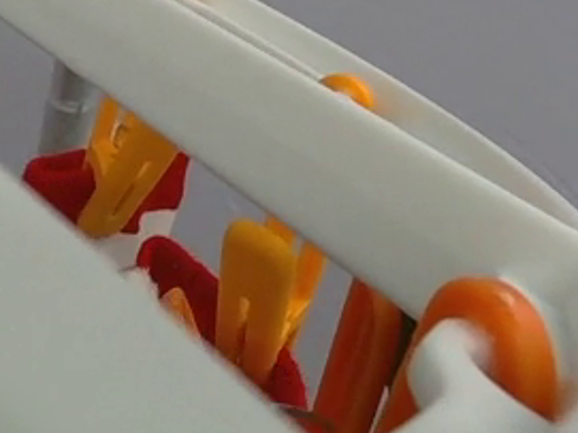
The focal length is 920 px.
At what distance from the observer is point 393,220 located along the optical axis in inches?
4.75

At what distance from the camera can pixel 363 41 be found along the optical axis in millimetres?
604

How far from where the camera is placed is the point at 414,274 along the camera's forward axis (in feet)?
0.388

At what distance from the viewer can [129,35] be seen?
13.3 cm

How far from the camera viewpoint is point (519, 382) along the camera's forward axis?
10.3cm

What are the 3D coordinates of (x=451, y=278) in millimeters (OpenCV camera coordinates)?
(19, 7, 116)

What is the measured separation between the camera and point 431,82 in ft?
1.951

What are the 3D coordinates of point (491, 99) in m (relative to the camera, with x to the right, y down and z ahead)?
(0.122, -0.073, 0.584)

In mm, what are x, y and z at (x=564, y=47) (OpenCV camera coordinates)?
(158, -99, 561)

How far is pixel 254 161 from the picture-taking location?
12.7 cm

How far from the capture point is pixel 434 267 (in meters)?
0.117

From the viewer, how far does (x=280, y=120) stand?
12.6 centimetres
